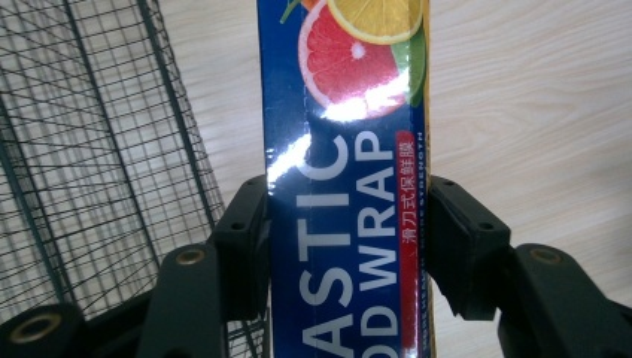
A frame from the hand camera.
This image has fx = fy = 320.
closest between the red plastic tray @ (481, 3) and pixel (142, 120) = No red plastic tray in view
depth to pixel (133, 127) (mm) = 282
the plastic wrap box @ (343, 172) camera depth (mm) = 83
